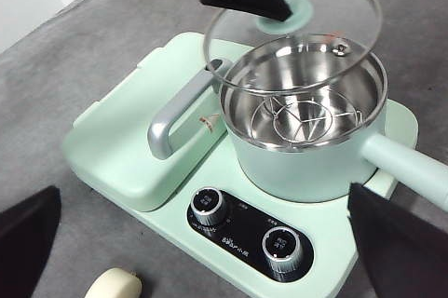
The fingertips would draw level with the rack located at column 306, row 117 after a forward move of 256 millimetres.
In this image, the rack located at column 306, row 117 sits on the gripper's right.
